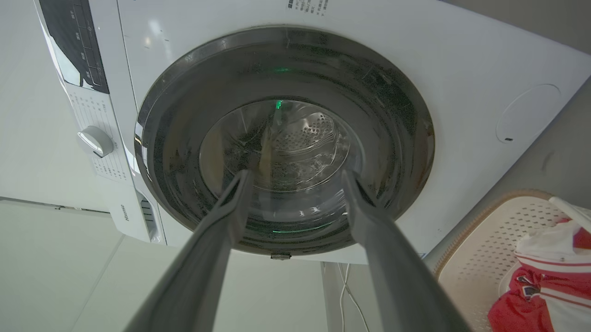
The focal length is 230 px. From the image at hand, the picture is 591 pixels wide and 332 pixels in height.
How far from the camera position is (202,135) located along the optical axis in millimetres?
354

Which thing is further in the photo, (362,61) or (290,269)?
(290,269)

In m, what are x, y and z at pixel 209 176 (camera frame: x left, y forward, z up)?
(0.161, 0.434, -0.026)

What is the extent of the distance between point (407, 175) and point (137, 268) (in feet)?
4.00

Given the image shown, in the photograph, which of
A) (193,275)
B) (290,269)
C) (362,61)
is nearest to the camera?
(193,275)

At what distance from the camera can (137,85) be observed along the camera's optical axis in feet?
1.07

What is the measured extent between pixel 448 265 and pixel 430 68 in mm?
376

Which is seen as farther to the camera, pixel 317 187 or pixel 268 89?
pixel 317 187

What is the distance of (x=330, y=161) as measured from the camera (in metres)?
0.47

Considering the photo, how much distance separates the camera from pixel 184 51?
29.8cm

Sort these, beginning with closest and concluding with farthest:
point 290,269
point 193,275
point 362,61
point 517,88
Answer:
point 193,275 → point 362,61 → point 517,88 → point 290,269

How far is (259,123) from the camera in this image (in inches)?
16.15

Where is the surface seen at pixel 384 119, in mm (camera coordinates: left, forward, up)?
(-131, 329, 63)

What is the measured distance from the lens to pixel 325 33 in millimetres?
246

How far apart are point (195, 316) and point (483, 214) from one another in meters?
0.46

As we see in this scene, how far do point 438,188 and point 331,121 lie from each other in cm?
28.0

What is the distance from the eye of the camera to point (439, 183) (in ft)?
1.54

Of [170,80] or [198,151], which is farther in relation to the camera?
[198,151]

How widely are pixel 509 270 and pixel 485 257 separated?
0.231 feet

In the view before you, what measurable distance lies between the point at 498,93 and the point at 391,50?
207mm

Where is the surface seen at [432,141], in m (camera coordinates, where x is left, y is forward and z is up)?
(-0.210, 0.343, 0.033)

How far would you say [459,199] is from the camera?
50.7cm

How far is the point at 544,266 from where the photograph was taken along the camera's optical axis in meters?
0.34
